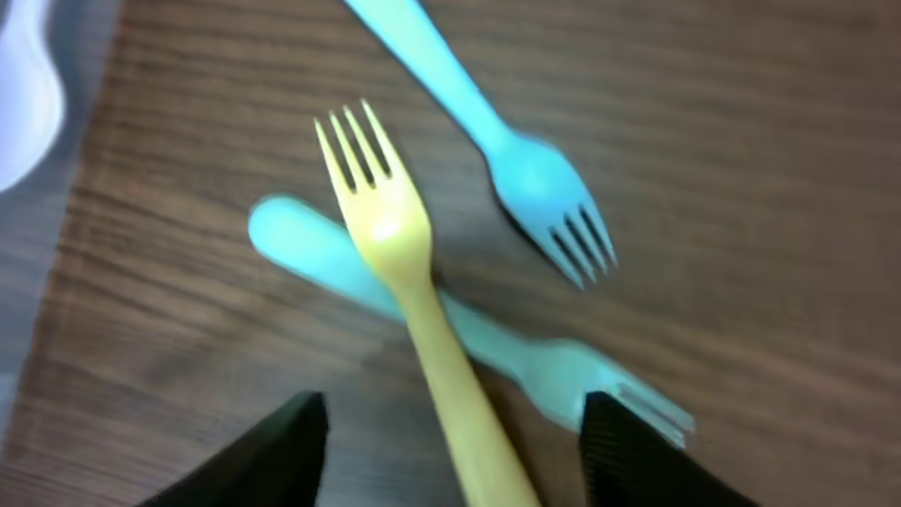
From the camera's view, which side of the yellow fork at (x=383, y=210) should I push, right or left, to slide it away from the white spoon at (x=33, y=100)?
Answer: left
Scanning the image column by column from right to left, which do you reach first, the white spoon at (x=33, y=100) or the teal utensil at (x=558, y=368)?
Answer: the teal utensil
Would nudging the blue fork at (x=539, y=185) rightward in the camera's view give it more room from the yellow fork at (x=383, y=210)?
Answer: yes
